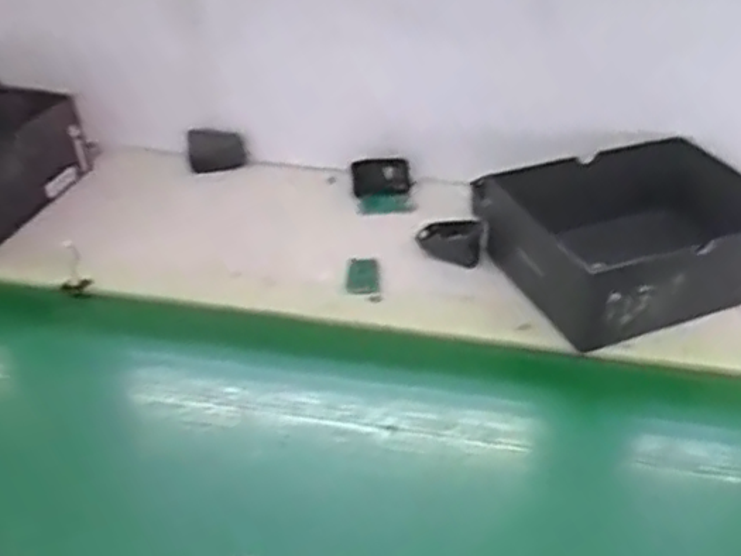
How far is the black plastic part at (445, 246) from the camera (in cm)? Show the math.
Edge pixels: (415, 239), (483, 239)
Physical span ≈ 7.1 cm
Span in the image = 483 − 415 = 68 px
Focal length ≈ 820 px
Distance = focal length × physical span / span in the image = 820 × 7.1 / 68 = 85.6 cm
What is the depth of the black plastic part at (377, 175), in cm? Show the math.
Edge pixels: (351, 179), (410, 174)
Physical span ≈ 6.9 cm
Span in the image = √((410 − 351)² + (179 − 174)²) = 59 px
Distance = focal length × physical span / span in the image = 820 × 6.9 / 59 = 95.9 cm
